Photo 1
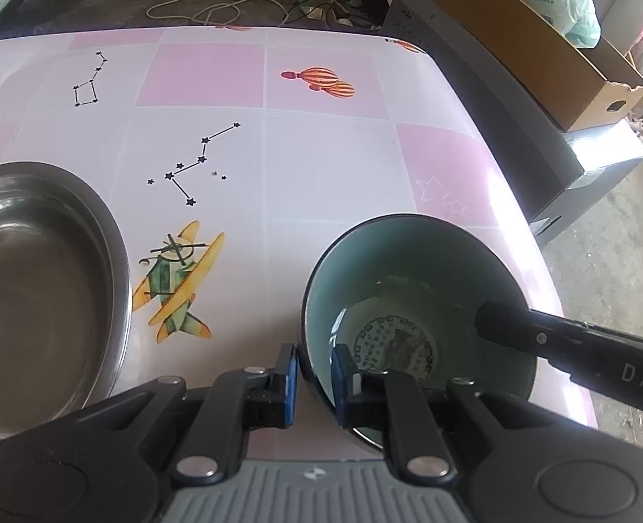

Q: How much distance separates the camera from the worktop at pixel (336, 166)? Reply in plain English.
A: 265 mm or so.
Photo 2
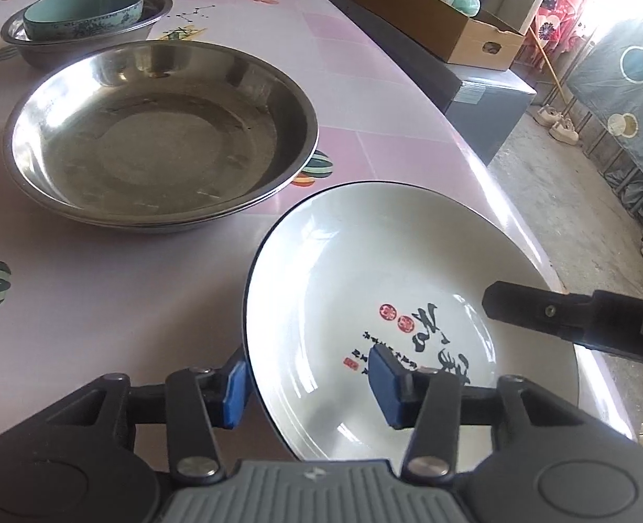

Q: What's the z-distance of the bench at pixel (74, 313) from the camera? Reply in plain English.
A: I'd say 158 mm.
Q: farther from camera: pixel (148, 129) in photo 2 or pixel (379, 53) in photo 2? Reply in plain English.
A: Farther: pixel (379, 53) in photo 2
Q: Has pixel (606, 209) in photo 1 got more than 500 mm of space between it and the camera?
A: Yes.
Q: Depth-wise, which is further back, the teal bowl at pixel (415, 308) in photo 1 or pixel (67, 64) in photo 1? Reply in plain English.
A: The more distant is pixel (67, 64) in photo 1.
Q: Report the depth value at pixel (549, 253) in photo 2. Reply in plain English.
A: Estimated at 1157 mm.
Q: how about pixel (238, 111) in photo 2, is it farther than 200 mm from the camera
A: Yes.
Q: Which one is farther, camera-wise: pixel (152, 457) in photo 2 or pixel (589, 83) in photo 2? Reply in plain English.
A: The farther one is pixel (589, 83) in photo 2.
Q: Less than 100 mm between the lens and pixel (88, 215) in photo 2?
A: No.
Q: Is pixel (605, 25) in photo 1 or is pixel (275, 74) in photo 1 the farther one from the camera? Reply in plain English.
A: Pixel (605, 25) in photo 1, by depth.
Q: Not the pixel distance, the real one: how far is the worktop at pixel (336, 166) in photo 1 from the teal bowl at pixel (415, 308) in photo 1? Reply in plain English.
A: It comes to 122 mm.
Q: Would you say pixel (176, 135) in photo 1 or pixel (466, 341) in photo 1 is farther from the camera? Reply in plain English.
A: Pixel (176, 135) in photo 1 lies farther out.
